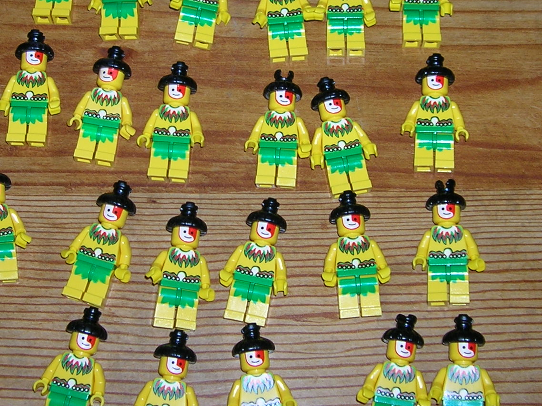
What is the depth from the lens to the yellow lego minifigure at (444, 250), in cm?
40.3
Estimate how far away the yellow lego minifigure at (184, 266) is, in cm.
40.3
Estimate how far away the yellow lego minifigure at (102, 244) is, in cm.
40.6
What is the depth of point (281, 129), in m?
0.411
